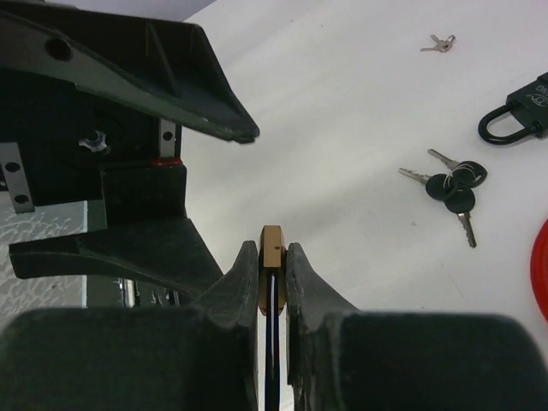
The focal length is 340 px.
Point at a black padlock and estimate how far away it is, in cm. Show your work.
Pixel: (526, 104)
Endpoints: (508, 96), (532, 135)
Apparent span = √((532 − 508)² + (135 − 96)²) = 46 px
Physical span ≈ 4.6 cm
Depth = focal length × physical span / apparent span = 340 × 4.6 / 46 = 34.0 cm
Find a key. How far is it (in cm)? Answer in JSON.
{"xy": [468, 173], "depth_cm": 32.1}
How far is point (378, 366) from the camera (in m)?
0.031
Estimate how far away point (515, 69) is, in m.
0.363
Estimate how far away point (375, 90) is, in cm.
42.1
